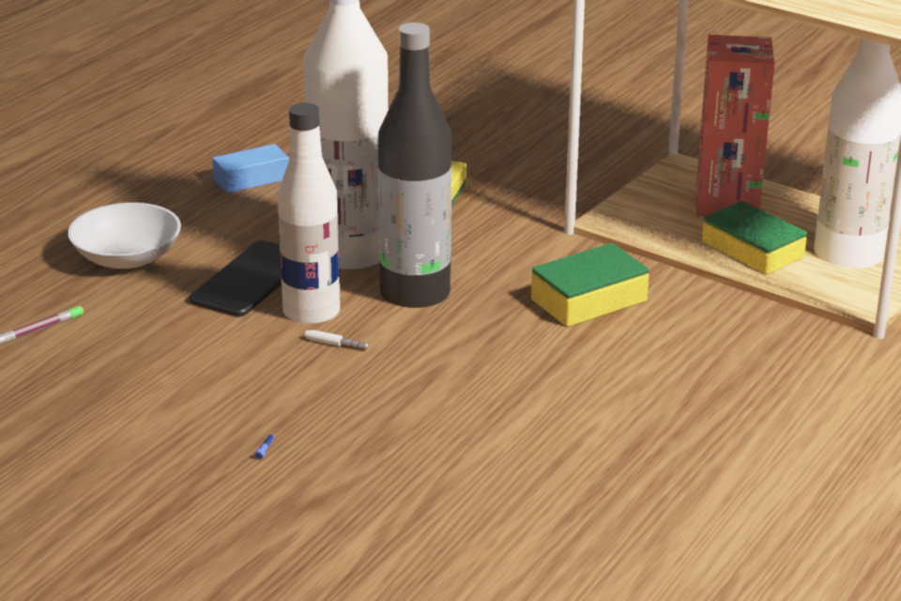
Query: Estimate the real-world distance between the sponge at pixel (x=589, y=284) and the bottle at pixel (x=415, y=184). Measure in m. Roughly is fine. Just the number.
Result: 0.2
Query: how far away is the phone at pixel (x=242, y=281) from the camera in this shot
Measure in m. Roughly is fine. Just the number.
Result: 2.0
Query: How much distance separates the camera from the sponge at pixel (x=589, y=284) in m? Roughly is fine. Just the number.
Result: 2.0
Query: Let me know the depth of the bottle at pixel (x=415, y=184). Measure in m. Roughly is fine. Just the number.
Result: 1.9
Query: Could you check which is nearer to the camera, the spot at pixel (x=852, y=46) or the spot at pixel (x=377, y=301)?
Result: spot at pixel (x=377, y=301)
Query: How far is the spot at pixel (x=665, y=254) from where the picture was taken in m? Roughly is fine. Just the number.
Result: 2.1
